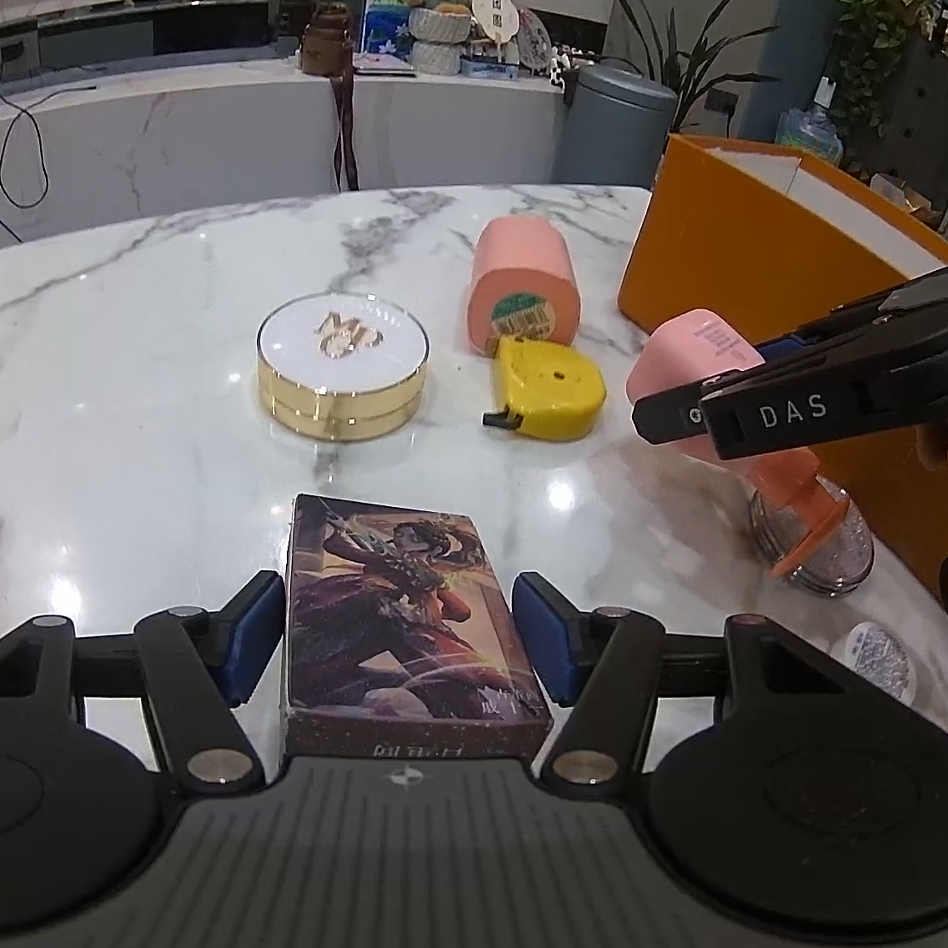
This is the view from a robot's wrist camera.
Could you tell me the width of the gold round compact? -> 70 mm
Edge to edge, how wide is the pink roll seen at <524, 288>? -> 50 mm
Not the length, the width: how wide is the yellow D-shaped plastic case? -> 50 mm
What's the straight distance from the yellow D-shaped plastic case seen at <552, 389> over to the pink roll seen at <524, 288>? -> 53 mm
